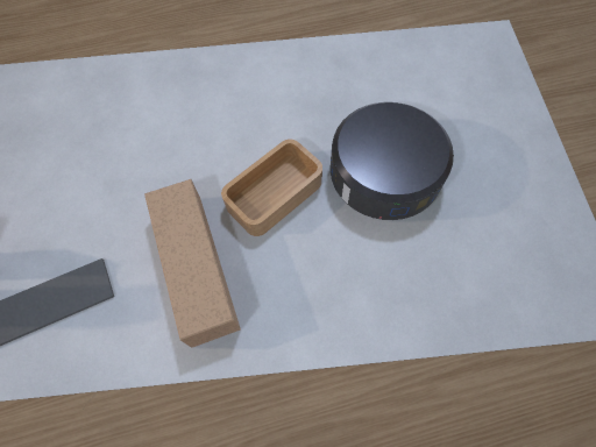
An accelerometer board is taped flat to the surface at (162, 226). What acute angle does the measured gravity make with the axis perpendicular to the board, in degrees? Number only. 0
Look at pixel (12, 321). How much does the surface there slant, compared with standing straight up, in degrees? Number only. 90
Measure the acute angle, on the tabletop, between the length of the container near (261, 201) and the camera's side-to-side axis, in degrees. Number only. 43
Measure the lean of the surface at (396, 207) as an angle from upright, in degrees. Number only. 1
